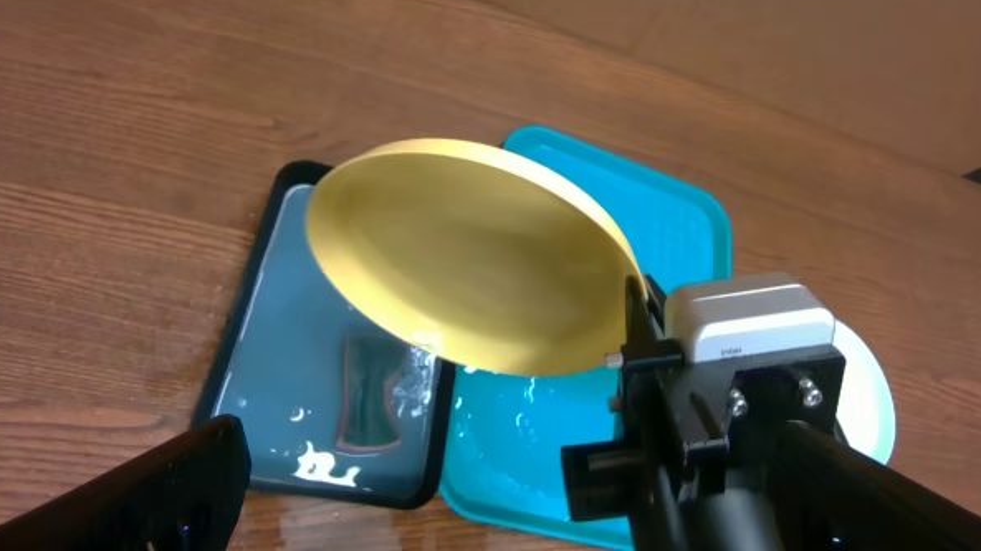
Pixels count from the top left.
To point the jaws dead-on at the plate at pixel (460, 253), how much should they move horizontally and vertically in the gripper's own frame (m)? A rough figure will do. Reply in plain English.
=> Move 0.03 m left and 0.06 m down.
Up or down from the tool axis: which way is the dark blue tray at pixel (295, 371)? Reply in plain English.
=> It's down in the gripper's frame.
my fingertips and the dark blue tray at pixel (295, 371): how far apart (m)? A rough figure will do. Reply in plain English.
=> Around 0.39 m, I'd say.
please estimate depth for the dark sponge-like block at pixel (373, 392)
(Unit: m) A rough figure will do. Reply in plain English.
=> About 0.46 m.
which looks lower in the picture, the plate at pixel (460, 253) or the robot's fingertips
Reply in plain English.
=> In the picture, the robot's fingertips appear lower than the plate at pixel (460, 253).
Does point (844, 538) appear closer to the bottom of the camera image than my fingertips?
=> Yes.
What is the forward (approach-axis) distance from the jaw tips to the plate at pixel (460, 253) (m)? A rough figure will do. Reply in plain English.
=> The plate at pixel (460, 253): 0.20 m.
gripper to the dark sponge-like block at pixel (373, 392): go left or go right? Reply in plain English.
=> Left for the dark sponge-like block at pixel (373, 392).
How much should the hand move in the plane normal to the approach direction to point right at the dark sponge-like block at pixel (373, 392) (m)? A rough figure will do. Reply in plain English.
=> Go 0.12 m left and 0.23 m down.
